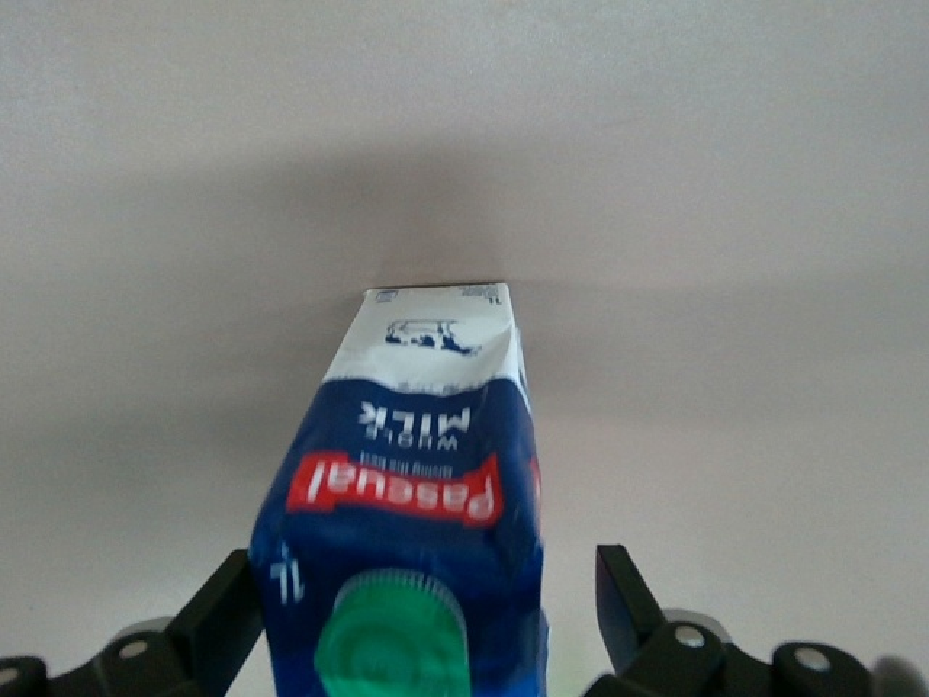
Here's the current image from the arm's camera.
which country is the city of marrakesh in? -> morocco
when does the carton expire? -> i can't tell the expiry date from this photo.
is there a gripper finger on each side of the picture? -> yes, one on each side
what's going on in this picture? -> a mostly blue and white pascual whole milk carton with a green cap is between two black gripper fingers, against a plain pale surface.
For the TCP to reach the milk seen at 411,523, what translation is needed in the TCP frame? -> 3 millimeters to the left, 22 millimeters up and 29 millimeters back in the gripper frame.
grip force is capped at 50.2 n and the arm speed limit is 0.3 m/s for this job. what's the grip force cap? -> the grip force is capped at 50.2 n.
